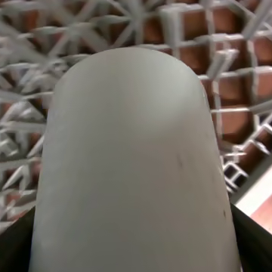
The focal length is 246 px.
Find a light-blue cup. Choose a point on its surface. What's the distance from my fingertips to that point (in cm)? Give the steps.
Where the fingertips would meet: at (137, 224), depth ≈ 9.5 cm
Light-blue cup: at (133, 166), depth ≈ 6.7 cm
Ahead = object depth - fingertip depth = 6.7 - 9.5 = -2.8 cm
Right of the fingertips ≈ -0.1 cm
Down from the fingertips ≈ -2.6 cm
Distance = √(ahead² + right² + down²) = √((-2.8)² + (-0.1)² + (-2.6)²) = 3.8 cm
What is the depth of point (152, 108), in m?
0.075
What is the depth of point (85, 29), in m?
0.268
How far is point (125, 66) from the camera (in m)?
0.082
